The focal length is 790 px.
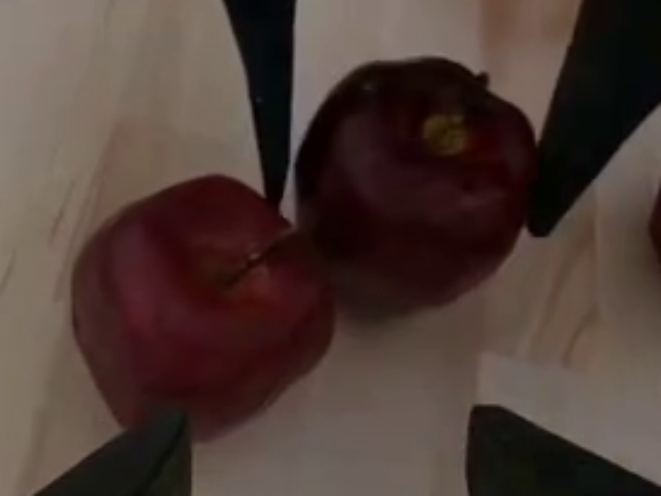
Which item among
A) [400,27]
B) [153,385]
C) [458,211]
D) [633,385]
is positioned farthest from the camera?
[400,27]

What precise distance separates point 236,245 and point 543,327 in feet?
0.462

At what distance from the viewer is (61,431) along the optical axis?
0.737 ft

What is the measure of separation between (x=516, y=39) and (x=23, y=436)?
25.4 cm

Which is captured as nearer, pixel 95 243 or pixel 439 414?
pixel 95 243

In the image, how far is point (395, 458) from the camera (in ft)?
0.814

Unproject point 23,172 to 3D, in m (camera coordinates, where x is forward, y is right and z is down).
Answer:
(0.260, -0.104, -0.025)

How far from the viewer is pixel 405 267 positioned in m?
0.215

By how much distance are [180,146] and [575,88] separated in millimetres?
132

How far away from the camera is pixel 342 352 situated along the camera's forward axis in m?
0.260

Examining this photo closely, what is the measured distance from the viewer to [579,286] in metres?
0.297

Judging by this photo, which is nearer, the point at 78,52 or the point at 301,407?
the point at 301,407

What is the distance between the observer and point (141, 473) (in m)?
0.079

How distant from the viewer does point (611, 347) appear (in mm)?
289

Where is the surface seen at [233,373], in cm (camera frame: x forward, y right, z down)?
(18.0, -2.3, 3.0)

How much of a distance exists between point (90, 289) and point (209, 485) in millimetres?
78

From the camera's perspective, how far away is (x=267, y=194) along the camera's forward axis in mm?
228

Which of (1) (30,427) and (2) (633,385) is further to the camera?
(2) (633,385)

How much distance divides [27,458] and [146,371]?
0.232 ft

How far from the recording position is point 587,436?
269 mm

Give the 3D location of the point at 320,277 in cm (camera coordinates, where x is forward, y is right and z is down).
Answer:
(19.6, -0.3, 0.8)

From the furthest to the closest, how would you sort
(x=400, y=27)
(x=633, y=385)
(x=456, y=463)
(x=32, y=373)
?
(x=400, y=27) > (x=633, y=385) > (x=456, y=463) > (x=32, y=373)

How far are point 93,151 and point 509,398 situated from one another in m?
0.166
